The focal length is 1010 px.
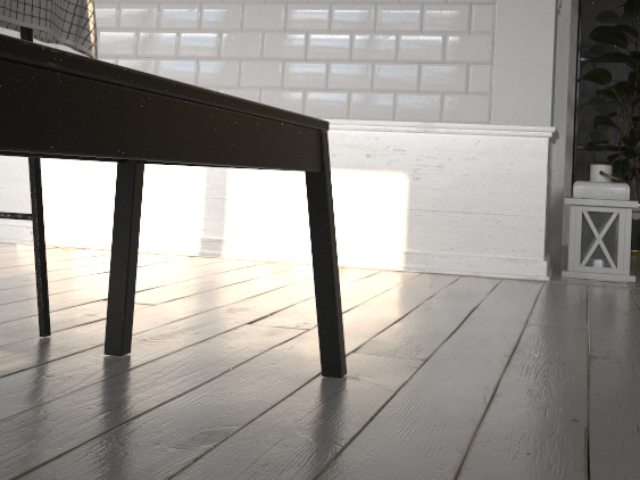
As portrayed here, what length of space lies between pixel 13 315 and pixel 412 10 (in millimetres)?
2217

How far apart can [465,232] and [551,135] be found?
508 millimetres

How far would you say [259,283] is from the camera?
3.33 m

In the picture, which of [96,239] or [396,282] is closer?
[396,282]

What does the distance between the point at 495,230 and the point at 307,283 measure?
0.95 metres

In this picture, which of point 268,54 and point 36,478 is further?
point 268,54

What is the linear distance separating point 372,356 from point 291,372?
26 centimetres

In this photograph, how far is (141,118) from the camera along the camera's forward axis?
3.41 feet

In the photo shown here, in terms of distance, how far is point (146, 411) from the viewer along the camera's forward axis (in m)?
1.52

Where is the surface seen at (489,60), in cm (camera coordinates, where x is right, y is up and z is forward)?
(67, 70, 391)

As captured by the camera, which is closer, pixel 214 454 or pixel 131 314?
pixel 214 454

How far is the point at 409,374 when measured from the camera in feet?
6.25

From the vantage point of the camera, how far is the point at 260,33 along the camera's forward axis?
4.15 metres

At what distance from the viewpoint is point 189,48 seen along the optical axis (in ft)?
13.9

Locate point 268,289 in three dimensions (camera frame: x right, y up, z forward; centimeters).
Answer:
(-16, -15, 317)

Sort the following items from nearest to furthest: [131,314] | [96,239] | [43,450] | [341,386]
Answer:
[43,450] < [341,386] < [131,314] < [96,239]

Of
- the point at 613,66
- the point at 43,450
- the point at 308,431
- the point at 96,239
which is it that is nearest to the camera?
the point at 43,450

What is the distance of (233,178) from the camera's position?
423cm

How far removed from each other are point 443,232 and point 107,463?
2882mm

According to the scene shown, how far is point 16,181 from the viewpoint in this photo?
14.8 ft

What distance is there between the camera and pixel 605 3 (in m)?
6.46

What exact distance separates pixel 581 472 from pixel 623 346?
1118 millimetres

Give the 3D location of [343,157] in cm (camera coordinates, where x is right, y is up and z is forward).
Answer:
(10, 34, 411)
